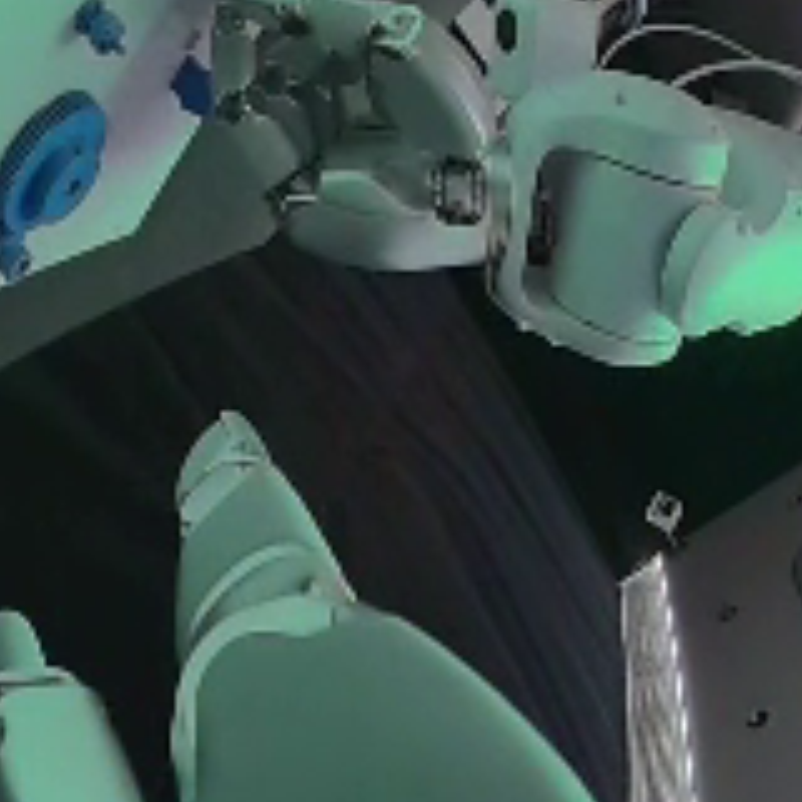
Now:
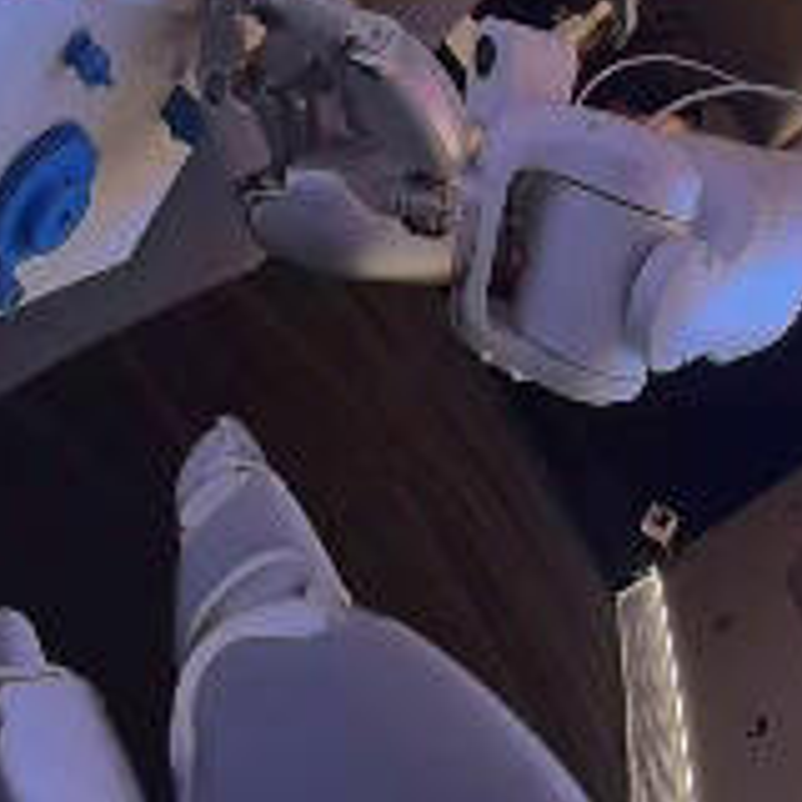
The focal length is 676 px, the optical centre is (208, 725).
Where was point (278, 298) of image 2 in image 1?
[283, 274]
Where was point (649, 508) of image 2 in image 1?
[654, 497]
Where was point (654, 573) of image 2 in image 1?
[657, 563]
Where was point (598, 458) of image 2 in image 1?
[605, 445]
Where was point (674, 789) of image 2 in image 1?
[674, 780]
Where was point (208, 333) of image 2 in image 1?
[214, 309]
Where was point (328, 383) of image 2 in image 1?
[334, 362]
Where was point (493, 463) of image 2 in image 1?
[499, 447]
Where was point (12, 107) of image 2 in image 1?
[23, 73]
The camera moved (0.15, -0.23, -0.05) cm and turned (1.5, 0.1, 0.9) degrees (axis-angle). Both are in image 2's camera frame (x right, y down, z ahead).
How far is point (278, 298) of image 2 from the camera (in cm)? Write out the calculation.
Match in image 1: (283, 274)
Lens distortion: too large to triangulate
Depth ≈ 150.7 cm
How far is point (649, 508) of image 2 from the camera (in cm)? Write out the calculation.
Match in image 1: (654, 497)
Lens distortion: too large to triangulate
Depth ≈ 229.5 cm
